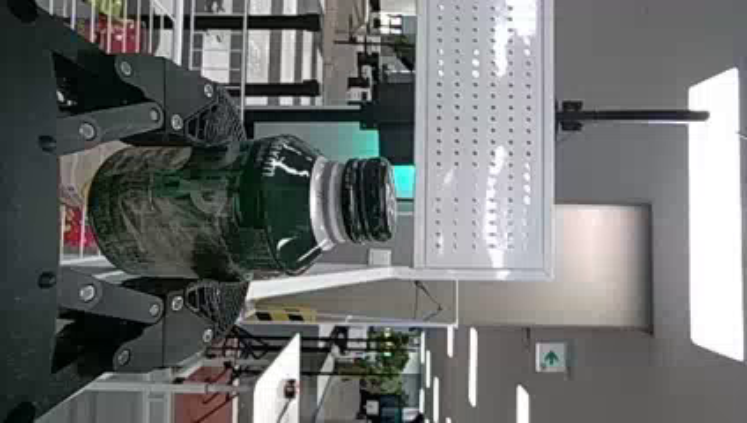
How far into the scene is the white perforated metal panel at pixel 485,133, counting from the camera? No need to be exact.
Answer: Looks like 21 in.
